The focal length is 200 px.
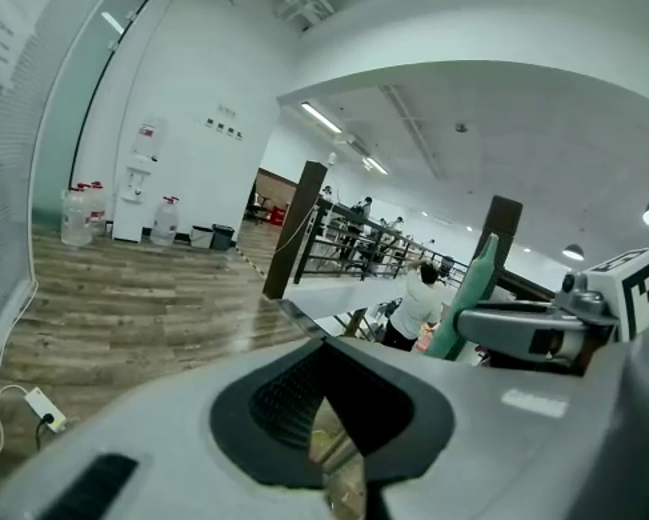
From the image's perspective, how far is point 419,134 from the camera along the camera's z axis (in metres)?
3.803

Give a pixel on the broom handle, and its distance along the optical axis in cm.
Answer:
(477,283), 15.0 cm

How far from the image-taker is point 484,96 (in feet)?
6.516

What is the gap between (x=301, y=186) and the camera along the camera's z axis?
1.652 meters

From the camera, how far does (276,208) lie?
5718 mm

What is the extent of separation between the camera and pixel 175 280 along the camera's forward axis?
1.457 metres

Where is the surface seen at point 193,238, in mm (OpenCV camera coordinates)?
(-1599, -244, 2188)

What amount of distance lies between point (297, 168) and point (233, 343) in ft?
17.497

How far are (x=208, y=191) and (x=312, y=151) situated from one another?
4.233 metres

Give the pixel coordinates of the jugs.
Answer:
[80,218]

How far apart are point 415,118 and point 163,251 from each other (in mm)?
4662

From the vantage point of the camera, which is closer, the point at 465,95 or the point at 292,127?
the point at 465,95

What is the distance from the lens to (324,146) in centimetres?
565.0

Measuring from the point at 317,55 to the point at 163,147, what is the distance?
83.52 inches

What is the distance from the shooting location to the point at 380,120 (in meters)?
4.006

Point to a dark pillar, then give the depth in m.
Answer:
[296,232], 1.715 m

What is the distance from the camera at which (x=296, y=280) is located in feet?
6.893

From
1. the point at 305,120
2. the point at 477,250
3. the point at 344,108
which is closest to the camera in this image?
the point at 477,250

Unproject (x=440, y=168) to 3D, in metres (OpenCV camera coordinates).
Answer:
(3.471, -2.646, 5.140)

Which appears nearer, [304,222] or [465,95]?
[304,222]
